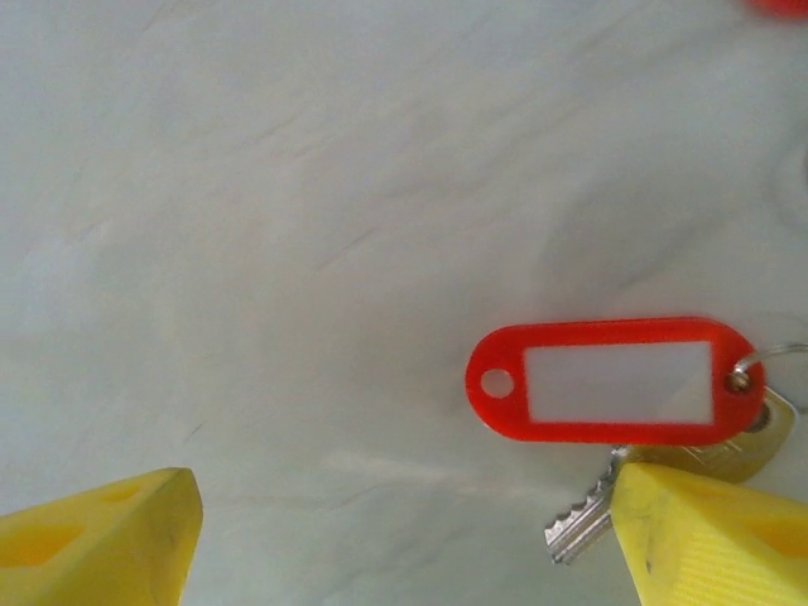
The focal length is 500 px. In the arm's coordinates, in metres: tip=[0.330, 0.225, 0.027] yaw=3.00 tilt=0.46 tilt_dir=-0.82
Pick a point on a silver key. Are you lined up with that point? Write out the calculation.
Silver key: pixel (734, 460)
Going straight down, the gripper lands at: (433, 452)
Offset right in the picture ≈ 0.055 m
Offset up in the picture ≈ 0.009 m
Picture right, in the arm's axes = (cos(yaw), sin(yaw)) = (cos(3.00), sin(3.00)) = (-0.990, 0.141)
Picture up, in the arm's axes = (-sin(yaw), cos(yaw)) = (-0.141, -0.990)
Move = offset right × picture right + offset up × picture up = 0.055 × (-0.990, 0.141) + 0.009 × (-0.141, -0.990) = (-0.056, -0.001) m
Goal = tip + move = (0.330, 0.225) + (-0.056, -0.001) = (0.274, 0.224) m
Length of the move = √((-0.056)² + (-0.001)²) = 0.056 m
Lined up (within 0.02 m)? 0.056 ≥ 0.02, so no
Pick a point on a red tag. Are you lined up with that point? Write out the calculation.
Red tag: pixel (619, 381)
Going straight down, the gripper lands at: (433, 452)
Offset right in the picture ≈ 0.035 m
Offset up in the picture ≈ 0.021 m
Picture right, in the arm's axes = (cos(yaw), sin(yaw)) = (cos(3.00), sin(3.00)) = (-0.990, 0.141)
Picture up, in the arm's axes = (-sin(yaw), cos(yaw)) = (-0.141, -0.990)
Move = offset right × picture right + offset up × picture up = 0.035 × (-0.990, 0.141) + 0.021 × (-0.141, -0.990) = (-0.038, -0.016) m
Goal = tip + move = (0.330, 0.225) + (-0.038, -0.016) = (0.292, 0.209) m
Length of the move = √((-0.038)² + (-0.016)²) = 0.041 m
Lined up (within 0.02 m)? 0.041 ≥ 0.02, so no
